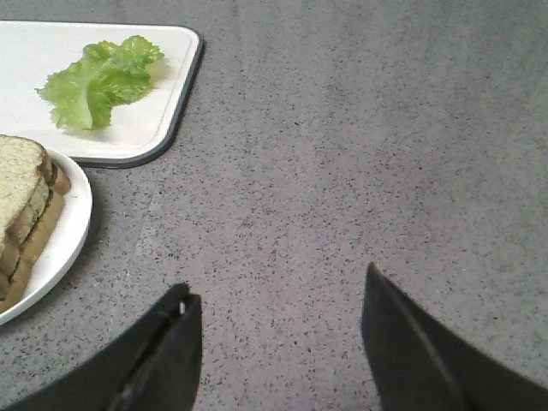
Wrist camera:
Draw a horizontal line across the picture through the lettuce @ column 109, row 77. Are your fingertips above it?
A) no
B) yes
A
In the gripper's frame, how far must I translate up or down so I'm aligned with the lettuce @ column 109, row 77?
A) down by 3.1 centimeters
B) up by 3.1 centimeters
B
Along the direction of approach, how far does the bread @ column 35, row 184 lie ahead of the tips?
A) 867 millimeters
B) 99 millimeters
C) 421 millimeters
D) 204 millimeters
D
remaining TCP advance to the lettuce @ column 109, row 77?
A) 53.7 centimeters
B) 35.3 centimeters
B
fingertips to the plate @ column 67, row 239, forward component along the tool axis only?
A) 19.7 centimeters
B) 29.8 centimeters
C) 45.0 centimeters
A
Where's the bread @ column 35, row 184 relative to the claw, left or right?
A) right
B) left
B
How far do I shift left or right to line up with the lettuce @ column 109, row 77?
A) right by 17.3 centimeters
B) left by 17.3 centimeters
B
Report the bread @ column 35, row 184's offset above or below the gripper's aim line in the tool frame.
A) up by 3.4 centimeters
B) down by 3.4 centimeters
B
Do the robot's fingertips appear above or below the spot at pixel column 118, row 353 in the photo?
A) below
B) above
B
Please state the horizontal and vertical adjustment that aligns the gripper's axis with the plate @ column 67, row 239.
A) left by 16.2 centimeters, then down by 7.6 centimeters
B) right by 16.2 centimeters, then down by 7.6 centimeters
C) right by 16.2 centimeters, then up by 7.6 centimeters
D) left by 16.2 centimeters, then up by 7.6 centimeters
A
